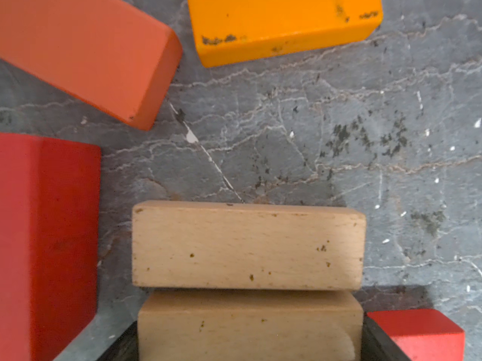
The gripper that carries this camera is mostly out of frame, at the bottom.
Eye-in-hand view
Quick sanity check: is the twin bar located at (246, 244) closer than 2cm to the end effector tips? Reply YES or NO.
NO
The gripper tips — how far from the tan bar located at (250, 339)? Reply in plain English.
The gap between the jaw tips and the tan bar located at (250, 339) is about 1.3cm.
